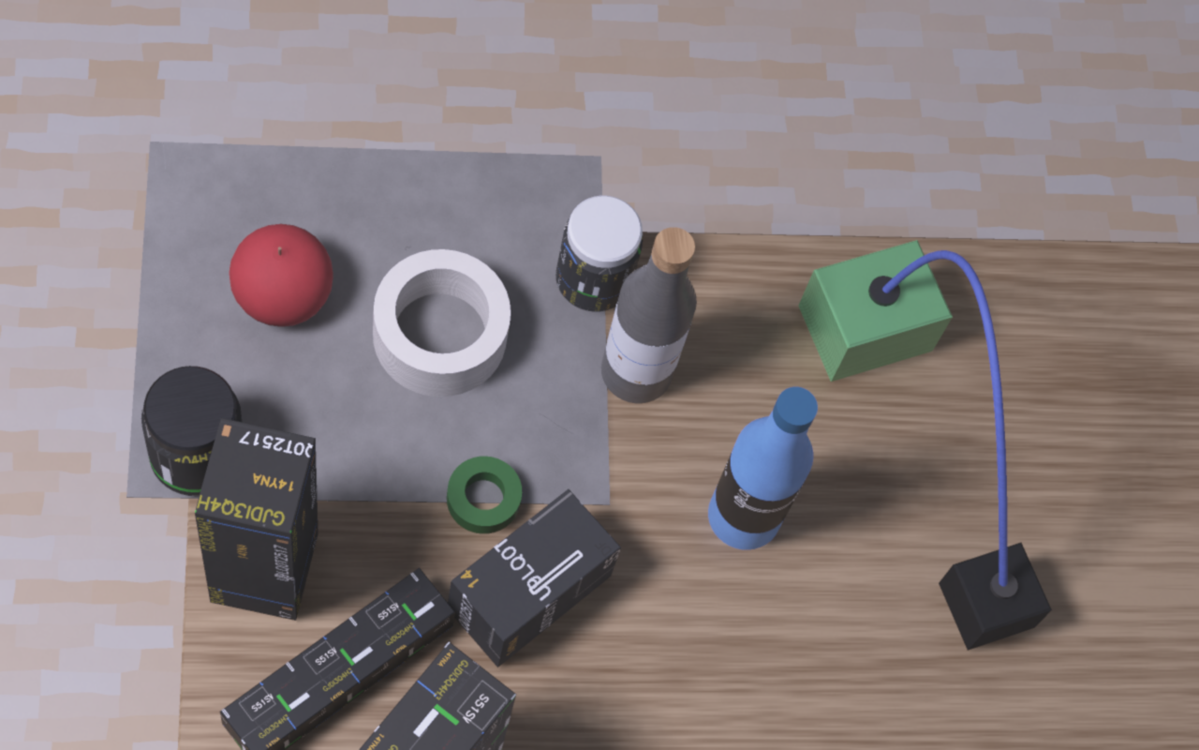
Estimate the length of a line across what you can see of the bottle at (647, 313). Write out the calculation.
True span ≈ 5.8 cm
Edges: (617, 303), (689, 327)
Span in the image = √((689 - 617)² + (327 - 303)²) = 76 px
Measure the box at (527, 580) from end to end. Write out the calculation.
True span ≈ 13.2 cm
Edges: (466, 630), (599, 523)
Span in the image = √((599 - 466)² + (630 - 523)²) = 171 px
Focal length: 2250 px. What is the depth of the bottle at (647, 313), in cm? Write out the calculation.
Depth = focal length · true span / span in the image = 2250 · 5.8 / 76 = 171.7 cm
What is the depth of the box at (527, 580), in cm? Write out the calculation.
Depth = focal length · true span / span in the image = 2250 · 13.2 / 171 = 173.7 cm
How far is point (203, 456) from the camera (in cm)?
170.8
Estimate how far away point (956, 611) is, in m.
1.79
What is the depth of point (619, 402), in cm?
185.3
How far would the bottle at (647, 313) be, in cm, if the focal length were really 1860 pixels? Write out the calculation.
Depth = focal length · true span / span in the image = 1860 · 5.8 / 76 = 141.9 cm
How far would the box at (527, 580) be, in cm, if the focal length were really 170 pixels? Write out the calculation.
Depth = focal length · true span / span in the image = 170 · 13.2 / 171 = 13.1 cm
